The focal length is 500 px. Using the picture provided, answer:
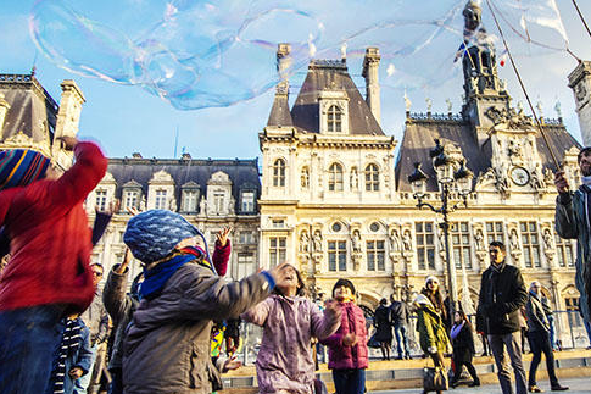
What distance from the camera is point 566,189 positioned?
3977 millimetres

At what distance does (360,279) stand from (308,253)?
321cm

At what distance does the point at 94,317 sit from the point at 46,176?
22.3 feet

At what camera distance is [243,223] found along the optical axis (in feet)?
104

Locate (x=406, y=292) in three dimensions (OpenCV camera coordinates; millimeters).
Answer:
(6193, 5209, 26647)

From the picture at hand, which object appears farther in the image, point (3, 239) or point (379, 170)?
point (379, 170)

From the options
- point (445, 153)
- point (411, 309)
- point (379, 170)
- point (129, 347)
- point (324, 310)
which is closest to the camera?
point (129, 347)

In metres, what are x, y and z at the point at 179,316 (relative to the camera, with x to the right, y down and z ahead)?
(-0.55, 0.60, 2.64)

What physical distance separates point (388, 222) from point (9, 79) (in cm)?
2825

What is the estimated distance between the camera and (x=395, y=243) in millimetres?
28058

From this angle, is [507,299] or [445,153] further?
[445,153]

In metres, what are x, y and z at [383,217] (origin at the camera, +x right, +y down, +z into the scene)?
(5.28, 1.22, 28.62)

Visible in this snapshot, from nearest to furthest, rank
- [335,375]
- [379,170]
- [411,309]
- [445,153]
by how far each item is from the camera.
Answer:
[335,375]
[445,153]
[411,309]
[379,170]

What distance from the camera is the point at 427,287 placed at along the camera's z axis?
8447mm

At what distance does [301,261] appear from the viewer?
90.9 ft

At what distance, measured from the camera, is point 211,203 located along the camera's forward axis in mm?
33119

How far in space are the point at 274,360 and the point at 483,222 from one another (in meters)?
27.3

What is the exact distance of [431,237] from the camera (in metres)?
28.4

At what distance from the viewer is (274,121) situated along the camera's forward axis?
30.5 m

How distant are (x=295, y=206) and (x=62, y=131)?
1828 centimetres

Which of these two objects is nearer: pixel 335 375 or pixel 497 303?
pixel 335 375

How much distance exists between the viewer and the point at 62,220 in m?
2.89

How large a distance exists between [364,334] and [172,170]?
3200 cm
